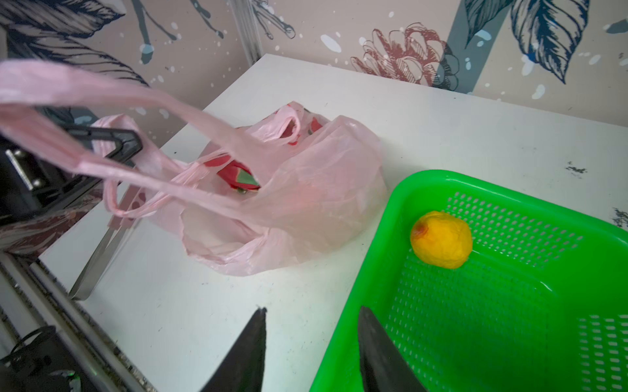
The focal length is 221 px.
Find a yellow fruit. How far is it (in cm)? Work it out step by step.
Position in the image: (440, 239)
Endpoints: (429, 263), (453, 215)
Apparent size = sqrt((453 - 429)^2 + (263 - 215)^2) = 54 px
Physical size ≈ 6.4 cm
Depth = focal length * physical size / apparent size = 221 * 6.4 / 54 = 26.2 cm
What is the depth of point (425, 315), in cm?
28.5
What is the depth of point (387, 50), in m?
0.544
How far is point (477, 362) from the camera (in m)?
0.256
